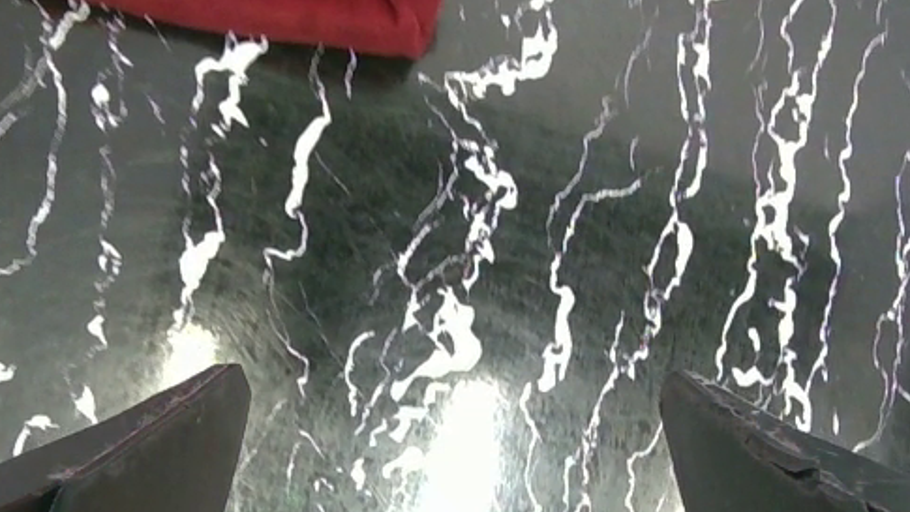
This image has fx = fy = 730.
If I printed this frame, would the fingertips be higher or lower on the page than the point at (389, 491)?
Higher.
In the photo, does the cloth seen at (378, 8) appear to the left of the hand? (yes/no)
Yes.
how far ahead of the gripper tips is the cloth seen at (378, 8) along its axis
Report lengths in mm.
212
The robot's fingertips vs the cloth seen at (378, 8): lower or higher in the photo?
Lower.
